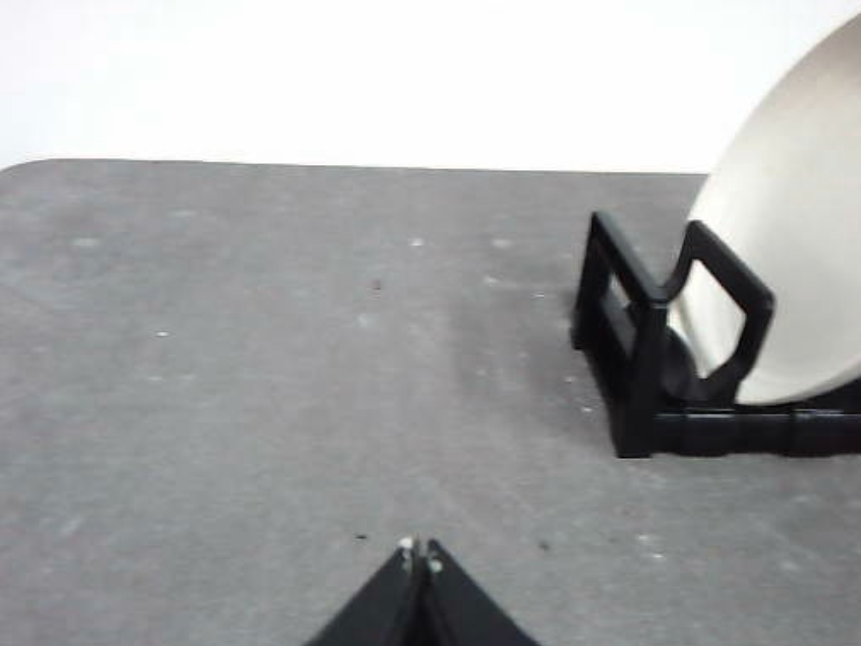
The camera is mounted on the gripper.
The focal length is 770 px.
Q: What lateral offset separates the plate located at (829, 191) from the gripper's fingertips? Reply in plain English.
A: Should be 203 mm to the right.
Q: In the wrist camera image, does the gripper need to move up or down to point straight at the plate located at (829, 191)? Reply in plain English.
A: Up, in its own frame.
